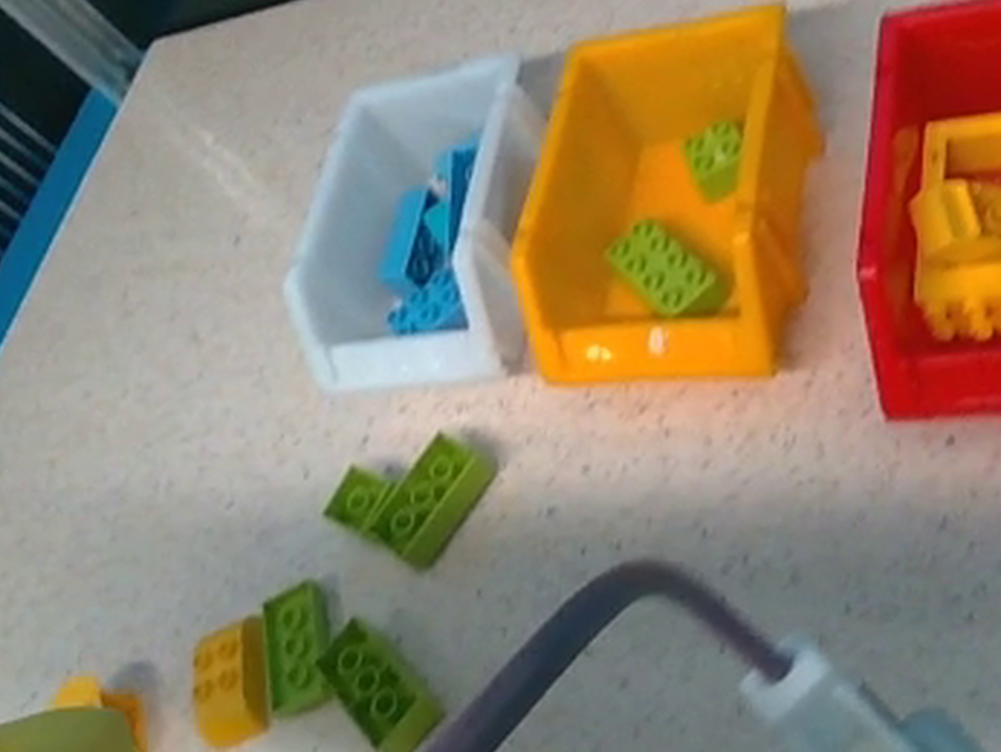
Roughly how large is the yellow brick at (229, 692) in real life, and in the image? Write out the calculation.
Physical span ≈ 5.8 cm
Opposite edges: (225, 628), (233, 746)
Apparent span = √((233 - 225)² + (746 - 628)²) = 118 px
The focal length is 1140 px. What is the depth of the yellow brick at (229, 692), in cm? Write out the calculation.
Depth = focal length × physical span / apparent span = 1140 × 5.8 / 118 = 56.0 cm
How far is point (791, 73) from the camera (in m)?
0.541
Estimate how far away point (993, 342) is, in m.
0.482
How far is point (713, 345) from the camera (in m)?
0.509
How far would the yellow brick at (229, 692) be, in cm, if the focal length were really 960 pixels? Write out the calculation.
Depth = focal length × physical span / apparent span = 960 × 5.8 / 118 = 47.2 cm
